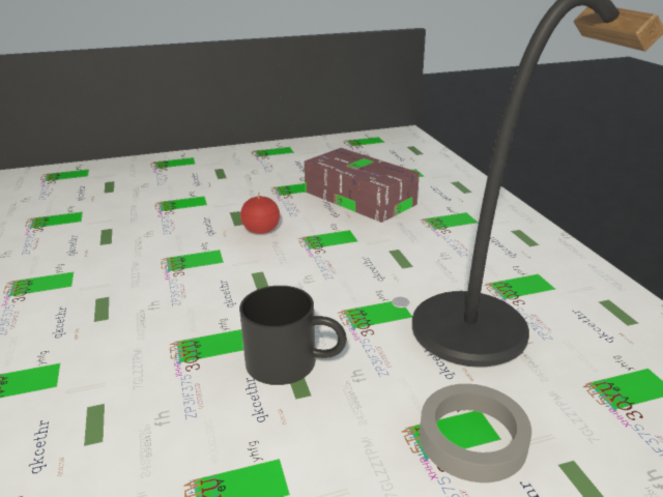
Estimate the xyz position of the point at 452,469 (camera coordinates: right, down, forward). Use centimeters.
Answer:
(10.8, 19.9, 53.0)

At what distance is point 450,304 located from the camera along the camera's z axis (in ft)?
2.418

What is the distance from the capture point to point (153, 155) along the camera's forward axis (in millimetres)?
1265

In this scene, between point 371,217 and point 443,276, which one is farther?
point 371,217

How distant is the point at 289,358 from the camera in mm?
625

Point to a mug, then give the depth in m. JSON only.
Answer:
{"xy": [283, 344], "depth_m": 0.613}

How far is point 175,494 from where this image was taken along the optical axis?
520 millimetres

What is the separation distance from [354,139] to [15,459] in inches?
38.32

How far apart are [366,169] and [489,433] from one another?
552 millimetres

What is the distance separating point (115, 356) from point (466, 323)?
414mm

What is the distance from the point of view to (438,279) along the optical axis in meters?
0.823

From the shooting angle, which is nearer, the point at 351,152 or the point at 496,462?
the point at 496,462

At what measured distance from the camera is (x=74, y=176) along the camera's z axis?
116.8 cm

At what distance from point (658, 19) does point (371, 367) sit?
0.445m

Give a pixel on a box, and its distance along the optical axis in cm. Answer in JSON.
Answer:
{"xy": [362, 183], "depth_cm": 97.5}

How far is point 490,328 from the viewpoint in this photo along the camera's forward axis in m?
0.694

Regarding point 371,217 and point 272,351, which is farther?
point 371,217

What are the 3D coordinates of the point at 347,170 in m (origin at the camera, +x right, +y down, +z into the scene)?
(0.028, -0.135, 1.016)

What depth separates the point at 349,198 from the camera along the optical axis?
1.009 m
